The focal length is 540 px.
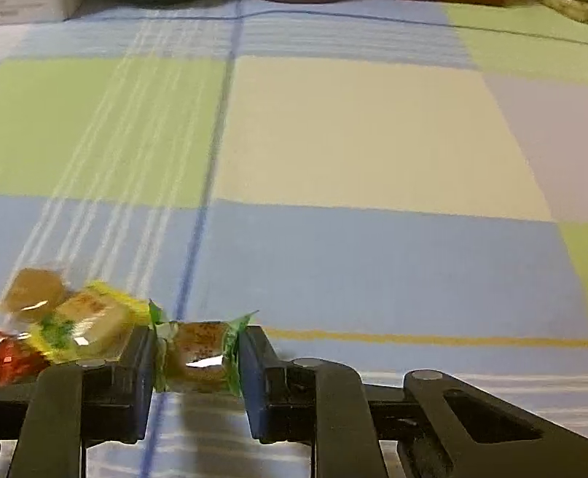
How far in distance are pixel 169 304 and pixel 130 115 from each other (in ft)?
0.460

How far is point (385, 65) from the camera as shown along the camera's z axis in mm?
347

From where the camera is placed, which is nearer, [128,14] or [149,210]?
[149,210]

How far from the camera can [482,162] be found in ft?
0.909

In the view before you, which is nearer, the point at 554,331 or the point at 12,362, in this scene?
the point at 12,362

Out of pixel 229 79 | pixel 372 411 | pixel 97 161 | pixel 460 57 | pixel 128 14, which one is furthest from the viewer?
pixel 128 14

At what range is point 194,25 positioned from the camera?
38.7 cm

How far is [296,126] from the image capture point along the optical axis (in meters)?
0.296

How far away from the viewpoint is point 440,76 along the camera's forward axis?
34.0 centimetres

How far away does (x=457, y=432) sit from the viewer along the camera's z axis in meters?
0.075

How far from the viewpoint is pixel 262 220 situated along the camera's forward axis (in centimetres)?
24.4

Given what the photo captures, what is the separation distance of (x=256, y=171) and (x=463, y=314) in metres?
0.122

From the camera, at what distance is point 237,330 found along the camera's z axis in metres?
0.142

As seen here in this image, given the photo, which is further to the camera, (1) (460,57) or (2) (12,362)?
(1) (460,57)

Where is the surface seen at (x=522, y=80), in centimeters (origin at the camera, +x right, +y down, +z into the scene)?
(16.0, -10.4, 34.2)

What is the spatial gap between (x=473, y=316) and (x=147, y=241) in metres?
0.141

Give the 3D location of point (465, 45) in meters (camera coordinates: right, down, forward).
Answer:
(0.131, -0.139, 0.373)

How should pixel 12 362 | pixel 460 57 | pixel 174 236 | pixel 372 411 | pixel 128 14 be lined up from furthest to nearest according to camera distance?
pixel 128 14 → pixel 460 57 → pixel 174 236 → pixel 12 362 → pixel 372 411

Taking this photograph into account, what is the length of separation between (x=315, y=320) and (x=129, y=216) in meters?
0.100

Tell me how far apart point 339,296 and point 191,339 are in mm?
89

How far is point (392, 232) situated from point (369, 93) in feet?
0.379

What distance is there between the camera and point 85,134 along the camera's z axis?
0.287 metres

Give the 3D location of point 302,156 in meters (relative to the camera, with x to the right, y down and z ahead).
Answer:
(0.005, -0.042, 0.277)
